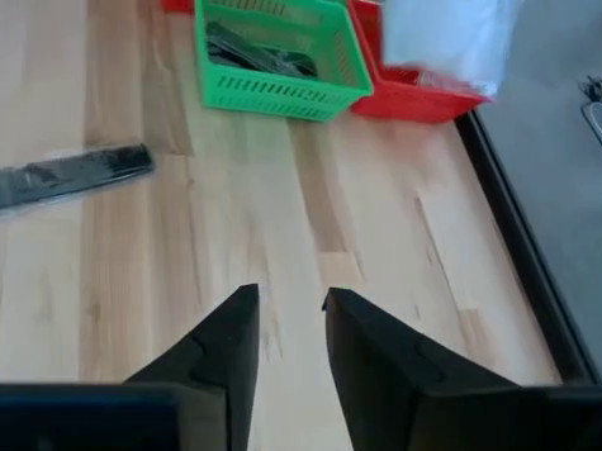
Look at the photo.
Prompt: Scanning this image right to left, as in Arabic, would you reach the comb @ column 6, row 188 before or after the centre? Format: JSON
Response: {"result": "after"}

Prompt: Poking the white plastic-wrapped packet @ column 446, row 36 so it drifts toward the comb: left or right side, as the camera sees it? Format: JSON
Response: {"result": "right"}

Prompt: Suppose the gripper picks items starting from the bottom of the frame and working up. Which of the comb or the white plastic-wrapped packet @ column 446, row 36 does it pick first? Format: JSON
Response: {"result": "the comb"}

Prompt: For the longest reach from an image edge to the white plastic-wrapped packet @ column 446, row 36, should the arm enter from the left or right edge? Format: JSON
Response: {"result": "left"}

